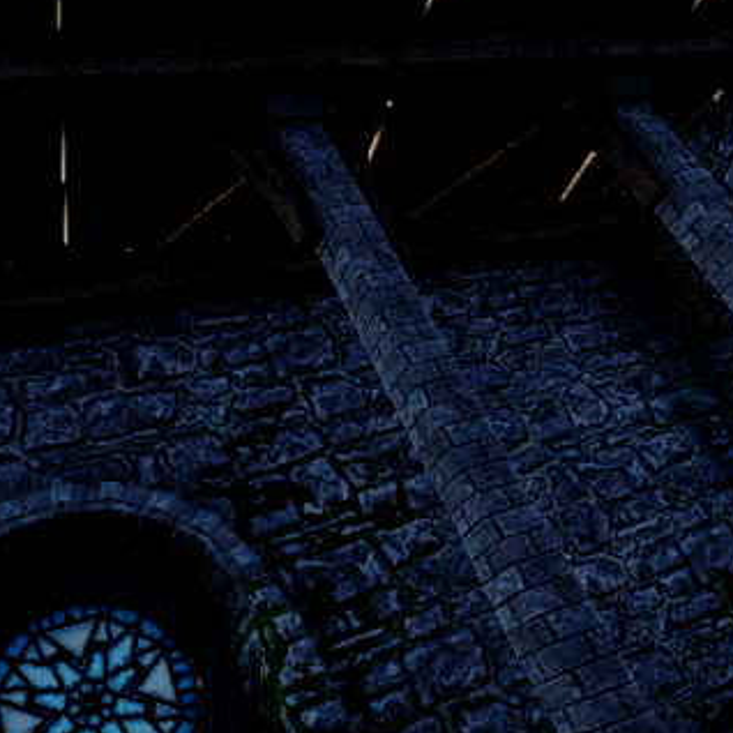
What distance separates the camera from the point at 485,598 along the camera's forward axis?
709cm

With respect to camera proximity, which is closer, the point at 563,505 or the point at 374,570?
the point at 374,570

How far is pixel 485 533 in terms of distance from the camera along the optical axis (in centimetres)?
428

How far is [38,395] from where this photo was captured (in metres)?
6.86

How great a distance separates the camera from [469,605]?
6.99 meters

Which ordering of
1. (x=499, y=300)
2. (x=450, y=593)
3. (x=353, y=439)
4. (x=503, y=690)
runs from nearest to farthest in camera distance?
(x=503, y=690) < (x=450, y=593) < (x=353, y=439) < (x=499, y=300)

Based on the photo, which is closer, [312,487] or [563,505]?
[312,487]

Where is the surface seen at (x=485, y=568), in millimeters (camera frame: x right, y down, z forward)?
(674, 1187, 4308)

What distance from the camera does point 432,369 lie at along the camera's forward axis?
15.7ft

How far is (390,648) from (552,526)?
2.34 meters

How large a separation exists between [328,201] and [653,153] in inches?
128

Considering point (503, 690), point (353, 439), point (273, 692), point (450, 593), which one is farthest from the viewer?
point (353, 439)

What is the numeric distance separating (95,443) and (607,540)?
210 inches

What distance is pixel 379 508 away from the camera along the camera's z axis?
7322 millimetres

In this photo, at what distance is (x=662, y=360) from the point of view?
390 inches

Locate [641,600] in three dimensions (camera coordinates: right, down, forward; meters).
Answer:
(2.72, 2.39, 7.66)

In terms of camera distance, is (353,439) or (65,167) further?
(353,439)

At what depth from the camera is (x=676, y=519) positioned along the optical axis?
27.7 feet

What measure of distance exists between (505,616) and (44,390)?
494cm

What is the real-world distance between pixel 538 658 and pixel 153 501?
3812 millimetres

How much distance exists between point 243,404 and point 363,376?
145 cm

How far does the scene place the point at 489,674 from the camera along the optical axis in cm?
662

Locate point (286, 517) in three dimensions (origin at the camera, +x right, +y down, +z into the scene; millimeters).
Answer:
(-771, 1464, 6924)
